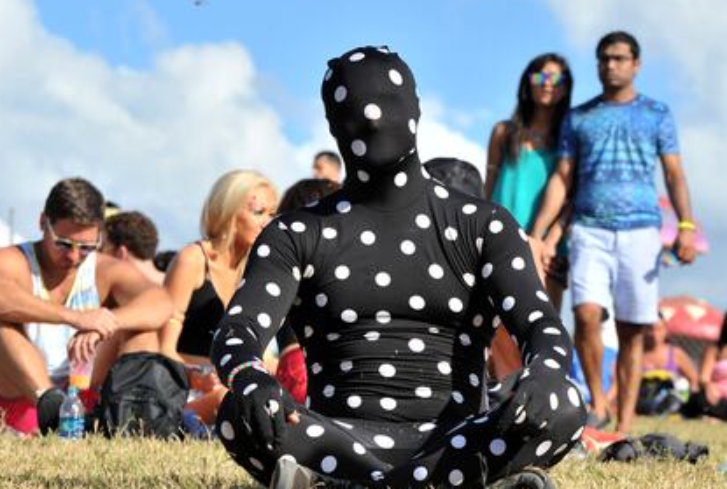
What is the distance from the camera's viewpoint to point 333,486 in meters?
5.52

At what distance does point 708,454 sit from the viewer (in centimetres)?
868

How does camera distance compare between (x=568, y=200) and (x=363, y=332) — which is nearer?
(x=363, y=332)

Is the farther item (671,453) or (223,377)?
(671,453)

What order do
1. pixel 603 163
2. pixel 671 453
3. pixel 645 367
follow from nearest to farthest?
pixel 671 453
pixel 603 163
pixel 645 367

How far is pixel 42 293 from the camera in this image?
9.31m

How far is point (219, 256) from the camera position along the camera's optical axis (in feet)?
32.5

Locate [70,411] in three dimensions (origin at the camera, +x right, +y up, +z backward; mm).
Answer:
(-1476, -839, -8792)

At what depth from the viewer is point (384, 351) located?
223 inches

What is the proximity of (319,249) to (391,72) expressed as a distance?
24.4 inches

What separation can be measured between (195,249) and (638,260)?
114 inches

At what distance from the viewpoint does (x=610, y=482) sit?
6.57m

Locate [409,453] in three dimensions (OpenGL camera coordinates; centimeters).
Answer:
(15, -66, -555)

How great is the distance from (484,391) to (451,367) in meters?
0.19

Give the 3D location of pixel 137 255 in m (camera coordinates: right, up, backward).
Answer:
(-1.63, -0.08, -12.52)

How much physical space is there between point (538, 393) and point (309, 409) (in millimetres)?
848

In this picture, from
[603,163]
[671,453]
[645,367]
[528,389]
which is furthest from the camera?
[645,367]

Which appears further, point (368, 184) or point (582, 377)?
point (582, 377)

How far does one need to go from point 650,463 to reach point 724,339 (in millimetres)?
12457

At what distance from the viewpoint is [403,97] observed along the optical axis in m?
5.58

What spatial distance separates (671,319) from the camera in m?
25.0

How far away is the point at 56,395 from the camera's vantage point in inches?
351

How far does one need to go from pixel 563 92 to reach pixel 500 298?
5.74 m
